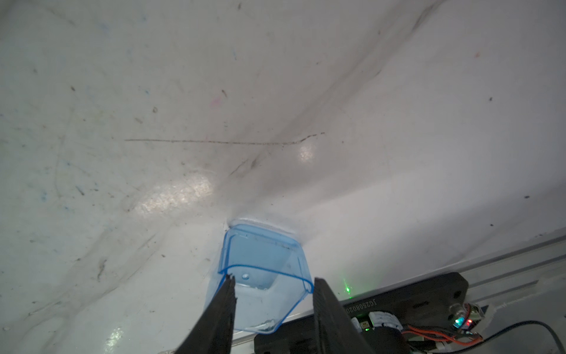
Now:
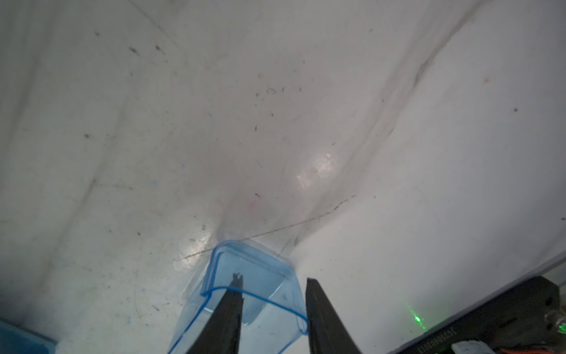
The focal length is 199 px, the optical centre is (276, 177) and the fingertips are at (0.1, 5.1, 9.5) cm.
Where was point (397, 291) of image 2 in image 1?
[337, 251]
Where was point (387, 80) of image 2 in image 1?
[389, 11]
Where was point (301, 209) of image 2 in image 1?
[267, 127]
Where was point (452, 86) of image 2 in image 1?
[446, 48]
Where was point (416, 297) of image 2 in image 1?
[351, 262]
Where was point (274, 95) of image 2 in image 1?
out of view
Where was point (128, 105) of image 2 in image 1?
out of view
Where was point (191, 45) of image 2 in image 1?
out of view
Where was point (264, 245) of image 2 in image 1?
[219, 156]
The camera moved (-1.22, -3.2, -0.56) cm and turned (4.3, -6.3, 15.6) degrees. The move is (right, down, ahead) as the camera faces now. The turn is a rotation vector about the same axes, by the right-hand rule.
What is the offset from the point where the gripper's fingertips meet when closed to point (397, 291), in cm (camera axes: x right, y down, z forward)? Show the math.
Same point in image 1: (337, 251)
Lens distortion: small
Corrected for the turn = (337, 251) rotated by (-4.3, 6.3, -15.6) degrees = (385, 248)
Shift in y = 248 - 291 = -43 px
Pixels from centre = 248 - 177 = 71 px
Depth = (focal length * move down - pixels from centre * move ahead) / shift = (199 * (-3.2) - 71 * (-0.56)) / (-43) = (-636.8 - (-39.76)) / (-43) = -597.04 / (-43) = 13.9 cm
Right of the camera ≈ 8.6 cm
Down from the camera ≈ 7.4 cm
From the fingertips = (right, down, depth) - fingertips = (8.6, 7.4, 13.9) - (0.1, 5.1, 9.5) = (8.5, 2.3, 4.4) cm
If I closed now, would that point be between the fingertips? no
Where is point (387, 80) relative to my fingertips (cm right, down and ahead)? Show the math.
Same point in image 1: (389, 11)
Lens distortion: small
Corrected for the turn = (389, 11) rotated by (-4.3, 6.3, -15.6) degrees = (363, 0)
Shift in y = 0 - 80 = -80 px
Pixels from centre = 0 - 177 = -177 px
Depth = (focal length * move down - pixels from centre * move ahead) / shift = (199 * (-3.2) - (-177) * (-0.56)) / (-80) = (-636.8 - 99.12) / (-80) = -735.92 / (-80) = 9.2 cm
Right of the camera ≈ 5.2 cm
Down from the camera ≈ -4.2 cm
From the fingertips = (right, down, depth) - fingertips = (5.2, -4.2, 9.2) - (0.1, 5.1, 9.5) = (5.1, -9.3, -0.3) cm
If I closed now, would that point be between the fingertips? no
